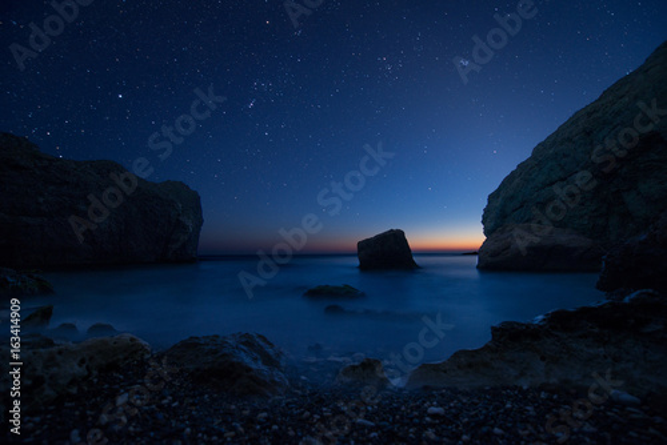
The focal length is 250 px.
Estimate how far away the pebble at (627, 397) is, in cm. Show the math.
Endpoints: (610, 394), (640, 402)
Real span ≈ 28.9 cm
Apparent span = sqrt((640 - 610)^2 + (402 - 394)^2) = 31 px
Depth = focal length * real span / apparent span = 250 * 28.9 / 31 = 233.1 cm
